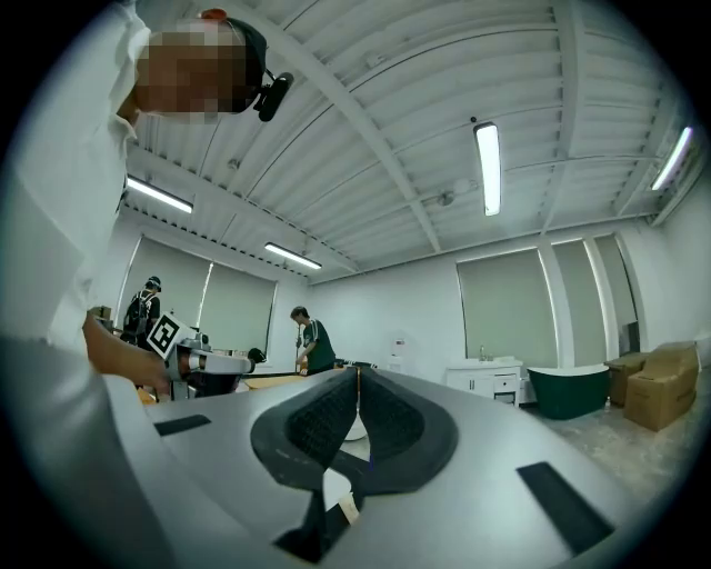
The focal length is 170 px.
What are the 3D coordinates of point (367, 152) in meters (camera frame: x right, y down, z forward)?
(0.086, -1.382, 1.459)

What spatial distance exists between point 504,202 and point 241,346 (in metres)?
5.92

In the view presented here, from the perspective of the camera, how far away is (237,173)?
1561mm

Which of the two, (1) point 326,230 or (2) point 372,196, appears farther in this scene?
(1) point 326,230

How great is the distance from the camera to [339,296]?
4.37 m

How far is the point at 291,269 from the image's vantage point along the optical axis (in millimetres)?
4621

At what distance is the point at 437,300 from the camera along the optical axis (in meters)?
2.94

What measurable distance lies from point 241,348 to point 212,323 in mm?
918

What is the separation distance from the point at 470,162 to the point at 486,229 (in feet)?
4.78

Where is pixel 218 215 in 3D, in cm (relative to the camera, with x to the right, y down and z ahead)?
(-243.7, -124.6, 227.6)

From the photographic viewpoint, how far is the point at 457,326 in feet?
8.64

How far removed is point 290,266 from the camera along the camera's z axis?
438.9cm

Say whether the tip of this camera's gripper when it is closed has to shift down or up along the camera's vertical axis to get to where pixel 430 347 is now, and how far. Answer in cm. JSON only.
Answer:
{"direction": "down", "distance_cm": 103.4}

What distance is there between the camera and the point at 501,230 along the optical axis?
2.26 metres

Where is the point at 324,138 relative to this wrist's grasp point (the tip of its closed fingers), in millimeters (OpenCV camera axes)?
(-323, -1501, 1197)

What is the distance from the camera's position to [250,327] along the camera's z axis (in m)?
3.77

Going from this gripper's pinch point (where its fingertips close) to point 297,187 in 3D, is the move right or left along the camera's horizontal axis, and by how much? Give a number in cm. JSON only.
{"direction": "left", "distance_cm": 78.2}

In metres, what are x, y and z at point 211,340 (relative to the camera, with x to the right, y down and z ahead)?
(-3.359, 1.230, 3.005)

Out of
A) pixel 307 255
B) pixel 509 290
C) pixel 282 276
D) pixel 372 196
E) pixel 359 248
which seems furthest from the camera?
pixel 282 276

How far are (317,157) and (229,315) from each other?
12.712 ft

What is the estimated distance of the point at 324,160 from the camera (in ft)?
5.08

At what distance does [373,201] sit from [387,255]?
1.55 m

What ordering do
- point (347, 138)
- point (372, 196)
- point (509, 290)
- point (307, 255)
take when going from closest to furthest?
point (347, 138) < point (372, 196) < point (509, 290) < point (307, 255)

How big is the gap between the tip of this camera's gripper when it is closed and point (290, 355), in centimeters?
501.6

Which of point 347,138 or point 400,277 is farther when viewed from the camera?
point 400,277

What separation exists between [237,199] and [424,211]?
2636mm

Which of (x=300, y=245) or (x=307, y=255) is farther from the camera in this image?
(x=307, y=255)
